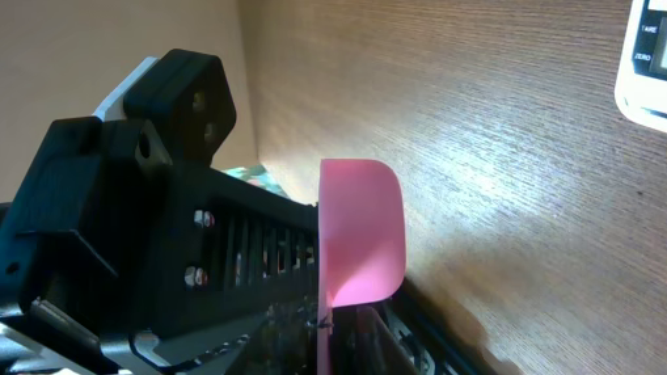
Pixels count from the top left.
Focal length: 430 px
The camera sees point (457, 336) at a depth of 36 cm.
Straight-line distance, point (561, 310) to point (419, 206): 14 cm.
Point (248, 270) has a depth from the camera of 13 cm.
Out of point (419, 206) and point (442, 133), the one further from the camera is point (419, 206).
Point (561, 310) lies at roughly 25 cm from the camera.
